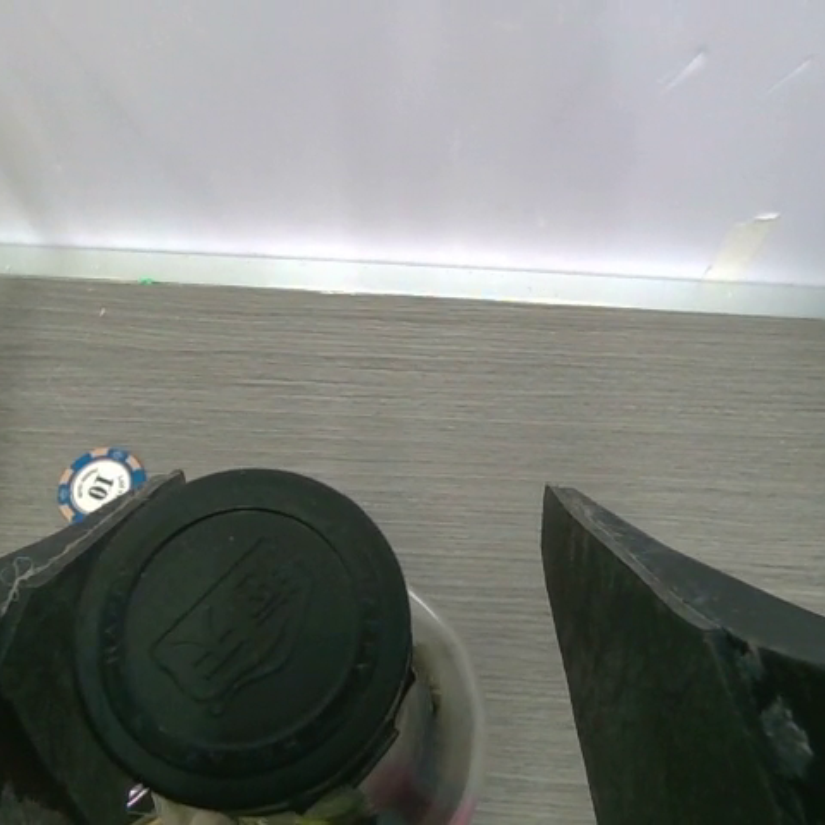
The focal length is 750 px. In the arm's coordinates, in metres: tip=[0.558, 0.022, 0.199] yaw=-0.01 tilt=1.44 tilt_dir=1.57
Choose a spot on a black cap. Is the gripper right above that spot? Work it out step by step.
Black cap: at (241, 611)
Spot straight below the gripper: (373, 690)
Error right in the image ≈ -0.011 m
Error up in the image ≈ -0.040 m (as if seen from straight overhead; perspective puts the point's pixel above the landing spot)
Image right, in the arm's axes = (cos(yaw), sin(yaw)) = (cos(-0.01), sin(-0.01)) = (1.000, -0.010)
Image up, in the arm's axes = (-sin(yaw), cos(yaw)) = (0.010, 1.000)
Move = error right × image right + error up × image up = -0.011 × (1.000, -0.010) + (-0.040) × (0.010, 1.000) = (-0.011, -0.040) m
Goal = tip + move = (0.558, 0.022) + (-0.011, -0.040) = (0.547, -0.018) m
Distance to move = √((-0.011)² + (-0.040)²) = 0.041 m
Lined up (within 0.02 m)? 0.041 ≥ 0.02, so no
